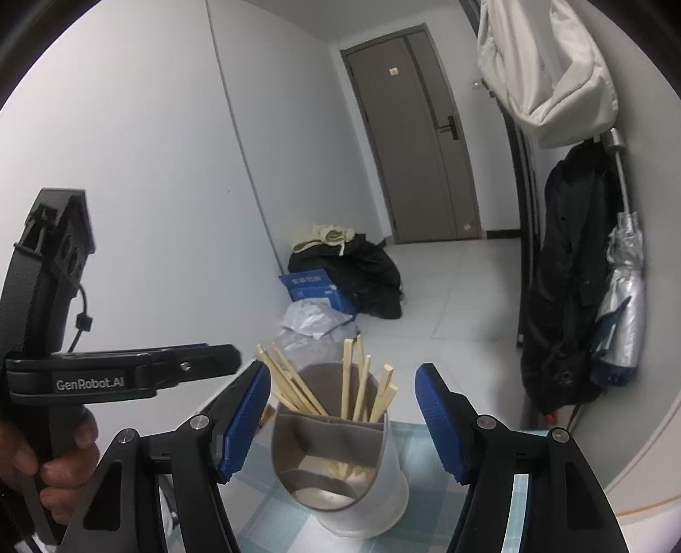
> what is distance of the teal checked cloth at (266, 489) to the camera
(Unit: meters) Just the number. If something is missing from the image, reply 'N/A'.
0.27
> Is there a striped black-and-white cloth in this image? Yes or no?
No.
